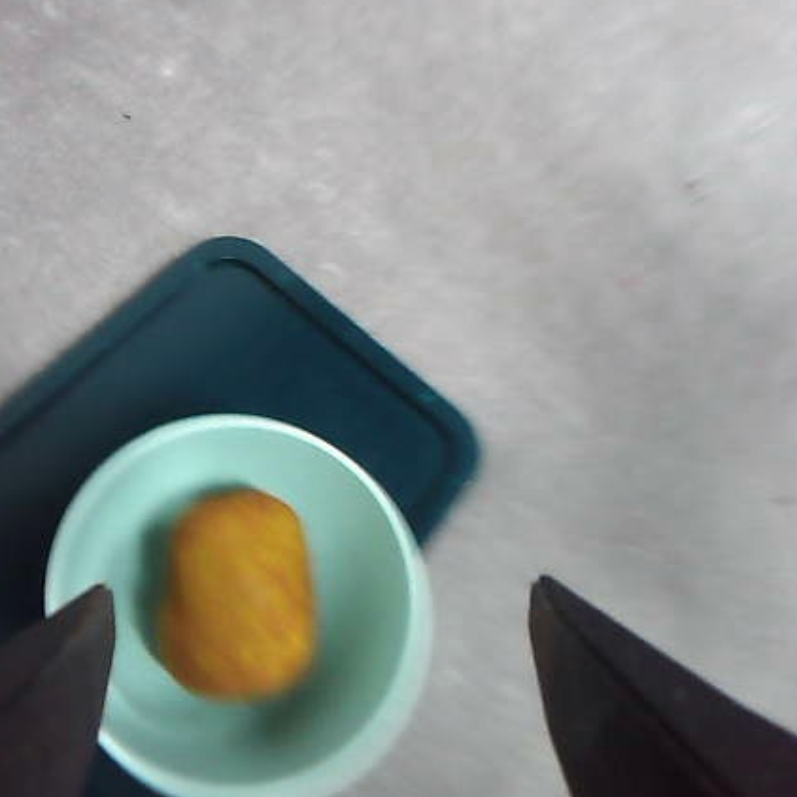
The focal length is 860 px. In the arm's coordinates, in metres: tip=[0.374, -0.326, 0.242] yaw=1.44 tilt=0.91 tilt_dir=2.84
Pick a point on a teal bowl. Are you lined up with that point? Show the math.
Teal bowl: pixel (359, 539)
Where the gripper would land, going straight down: (220, 768)
Offset right in the image ≈ 0.045 m
Offset up in the image ≈ 0.077 m
Image right, in the arm's axes = (cos(yaw), sin(yaw)) = (cos(1.44), sin(1.44)) = (0.130, 0.991)
Image up, in the arm's axes = (-sin(yaw), cos(yaw)) = (-0.991, 0.130)
Move = offset right × image right + offset up × image up = 0.045 × (0.130, 0.991) + 0.077 × (-0.991, 0.130) = (-0.070, 0.055) m
Goal = tip + move = (0.374, -0.326) + (-0.070, 0.055) = (0.304, -0.271) m
Length of the move = √((-0.070)² + 0.055²) = 0.089 m
Lined up (within 0.02 m)? 0.089 ≥ 0.02, so no
